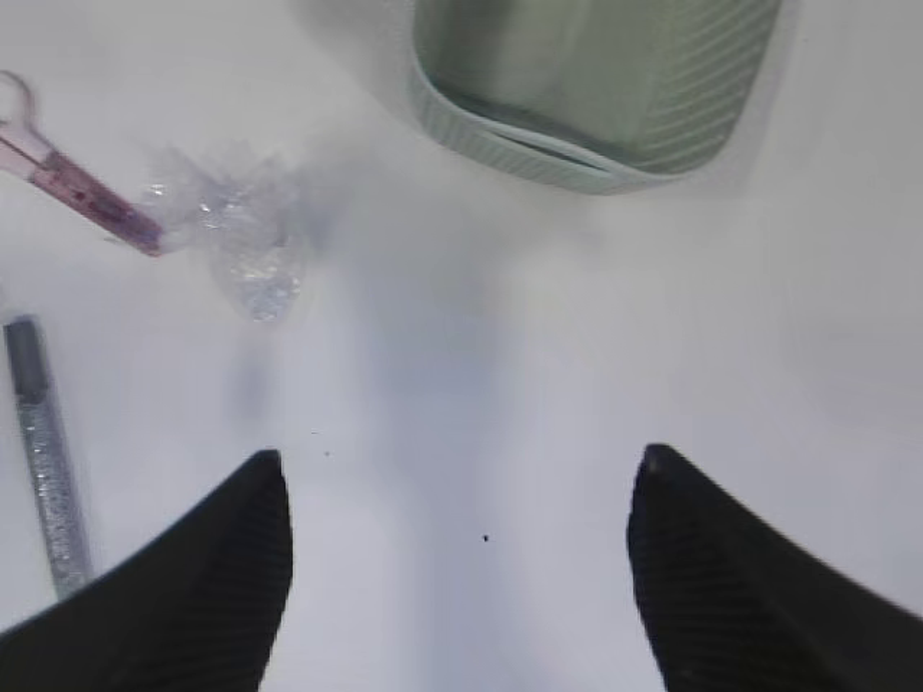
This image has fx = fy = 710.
Can you tell me how I should move the hand, sideways, vertically and forward or back, to get to the basket at (592,85)? 79 millimetres right / 29 millimetres up / 304 millimetres forward
Left or right of the gripper: the crumpled plastic sheet at (237,222)? left
what's the forward distance to the crumpled plastic sheet at (237,222) from the fingertips along the approach axis roughly 247 millimetres
